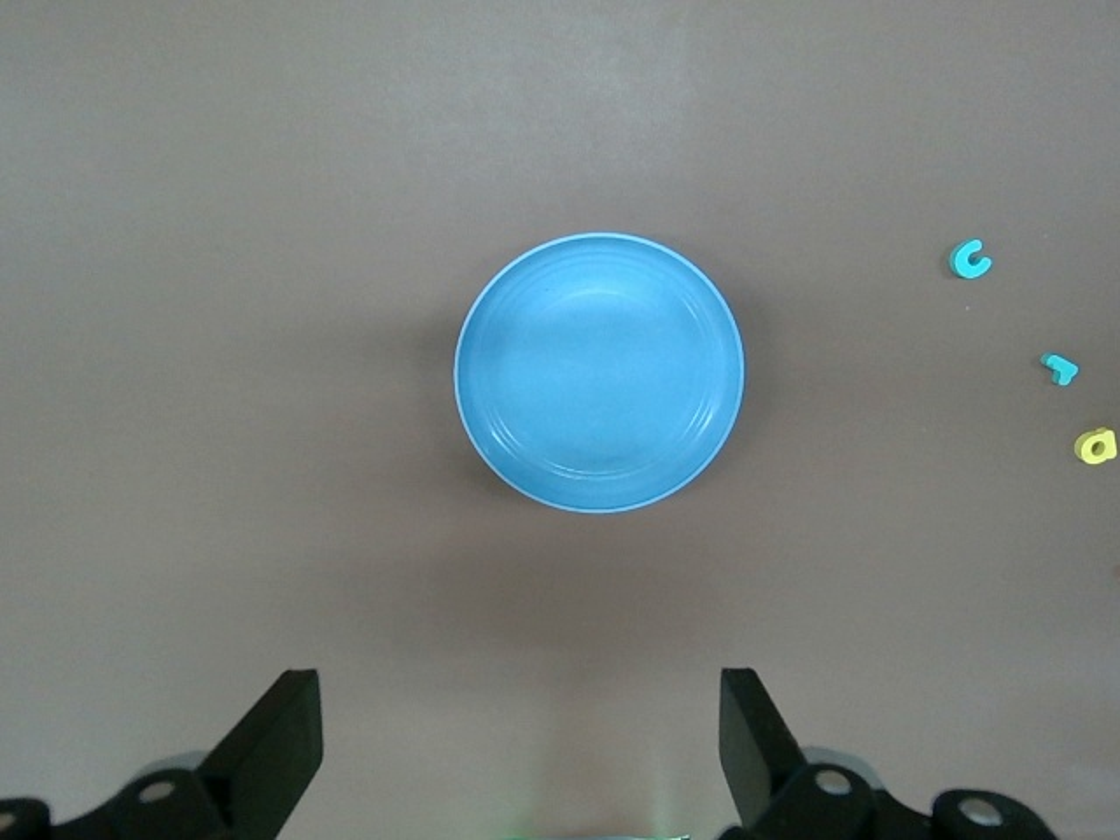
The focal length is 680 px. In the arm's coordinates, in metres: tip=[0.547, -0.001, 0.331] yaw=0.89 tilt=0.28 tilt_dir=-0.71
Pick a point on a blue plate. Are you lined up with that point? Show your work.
Blue plate: at (601, 366)
Going straight down, the gripper lands at: (553, 346)
Offset right in the picture ~ 0.033 m
Offset up in the picture ~ -0.015 m
Picture right, in the arm's axes = (cos(yaw), sin(yaw)) = (cos(0.89), sin(0.89)) = (0.629, 0.777)
Picture up, in the arm's axes = (-sin(yaw), cos(yaw)) = (-0.777, 0.629)
Move = offset right * picture right + offset up * picture up = 0.033 * (0.629, 0.777) + (-0.015) * (-0.777, 0.629) = (0.032, 0.016) m
Target = tip + move = (0.547, -0.001) + (0.032, 0.016) = (0.579, 0.015) m
Distance to move = sqrt(0.032**2 + 0.016**2) = 0.036 m
Lined up (within 0.02 m)? 0.036 >= 0.02, so no
